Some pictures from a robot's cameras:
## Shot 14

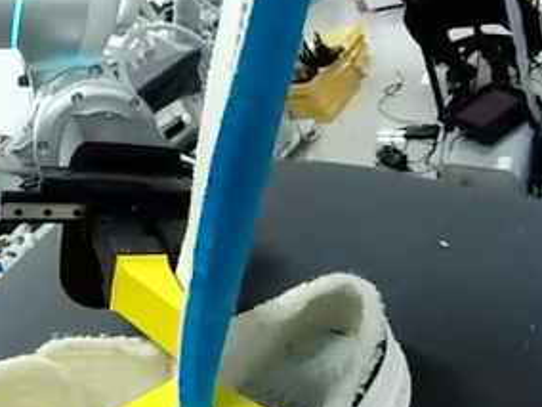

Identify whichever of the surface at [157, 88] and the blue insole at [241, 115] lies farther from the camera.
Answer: the surface at [157, 88]
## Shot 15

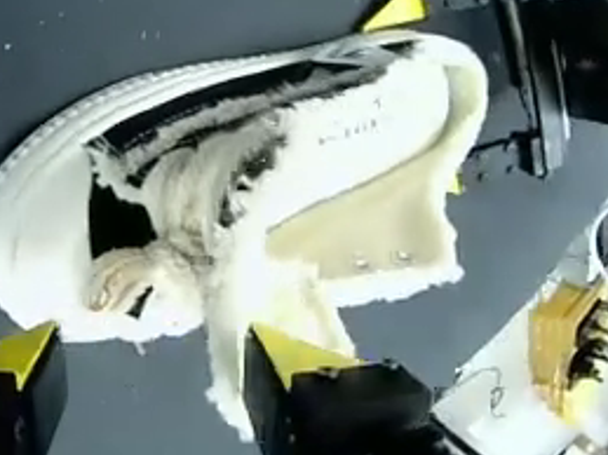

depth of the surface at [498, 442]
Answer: 95.8 inches
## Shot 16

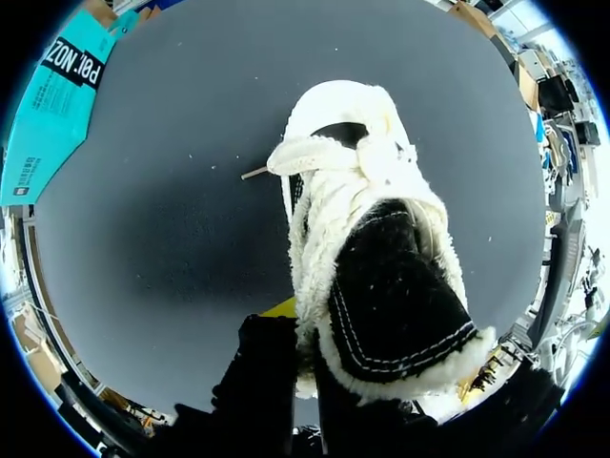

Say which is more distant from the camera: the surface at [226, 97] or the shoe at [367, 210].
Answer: the surface at [226, 97]
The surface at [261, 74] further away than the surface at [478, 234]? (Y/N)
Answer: N
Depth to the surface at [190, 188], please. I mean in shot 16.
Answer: 5.7 inches
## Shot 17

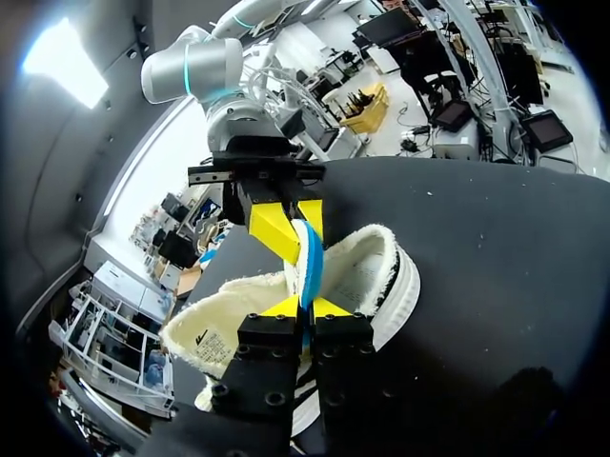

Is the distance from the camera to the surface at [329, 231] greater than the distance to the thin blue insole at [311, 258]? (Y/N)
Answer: Y
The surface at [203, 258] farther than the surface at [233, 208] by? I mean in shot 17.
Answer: 44.7 inches
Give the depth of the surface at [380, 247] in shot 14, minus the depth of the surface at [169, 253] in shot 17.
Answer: -99.8 inches
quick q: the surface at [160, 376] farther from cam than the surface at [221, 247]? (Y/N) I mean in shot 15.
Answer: Y
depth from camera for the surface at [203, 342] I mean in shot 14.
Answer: 2.9 inches
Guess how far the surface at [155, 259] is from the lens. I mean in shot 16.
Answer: 5.8 inches
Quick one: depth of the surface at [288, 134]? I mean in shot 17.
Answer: 48.2 inches
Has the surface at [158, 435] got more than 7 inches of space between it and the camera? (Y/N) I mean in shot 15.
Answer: Y
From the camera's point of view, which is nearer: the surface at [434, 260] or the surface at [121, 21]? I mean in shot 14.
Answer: the surface at [434, 260]
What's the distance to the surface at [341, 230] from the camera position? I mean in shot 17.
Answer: 9.7 inches
